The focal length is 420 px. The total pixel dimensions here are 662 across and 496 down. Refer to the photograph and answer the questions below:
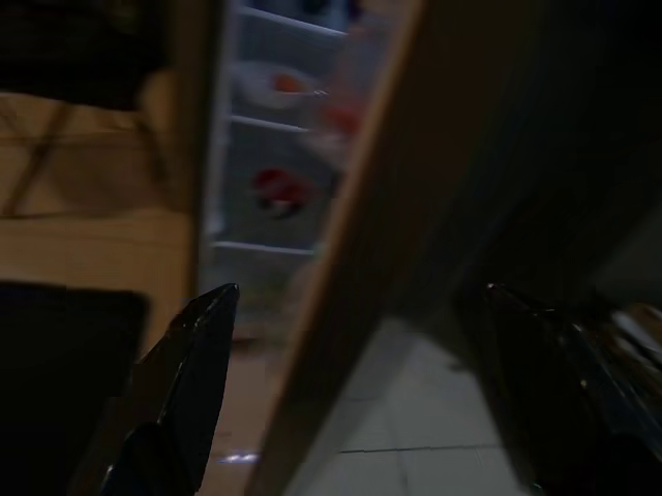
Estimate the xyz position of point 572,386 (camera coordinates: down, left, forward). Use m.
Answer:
(0.025, -0.042, 0.073)

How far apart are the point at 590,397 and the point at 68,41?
1.231 m

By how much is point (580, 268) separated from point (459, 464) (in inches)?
18.91

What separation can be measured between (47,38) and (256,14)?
630 mm

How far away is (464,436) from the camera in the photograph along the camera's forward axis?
920mm

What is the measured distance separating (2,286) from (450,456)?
101.5 centimetres

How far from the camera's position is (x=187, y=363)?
0.075 m

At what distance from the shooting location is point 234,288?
10.7 cm

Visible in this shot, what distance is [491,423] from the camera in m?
0.966

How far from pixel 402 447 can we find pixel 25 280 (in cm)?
88.7

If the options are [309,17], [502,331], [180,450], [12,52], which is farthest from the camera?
[12,52]

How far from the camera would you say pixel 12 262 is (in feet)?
2.977

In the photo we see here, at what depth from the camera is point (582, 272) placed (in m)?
0.834

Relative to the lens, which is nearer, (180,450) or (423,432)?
(180,450)

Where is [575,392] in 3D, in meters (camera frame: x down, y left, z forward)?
(0.025, -0.042, 0.072)

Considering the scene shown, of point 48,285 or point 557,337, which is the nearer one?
point 557,337

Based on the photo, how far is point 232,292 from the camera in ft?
0.342

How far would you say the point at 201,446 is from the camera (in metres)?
0.076

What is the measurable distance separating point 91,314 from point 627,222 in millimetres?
1092

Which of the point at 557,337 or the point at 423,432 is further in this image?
the point at 423,432

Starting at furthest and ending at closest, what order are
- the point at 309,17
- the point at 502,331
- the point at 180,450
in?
the point at 309,17, the point at 502,331, the point at 180,450

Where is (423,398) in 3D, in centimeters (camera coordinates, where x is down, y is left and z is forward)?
(35.1, -21.1, 96.4)

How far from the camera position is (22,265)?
2.984 feet
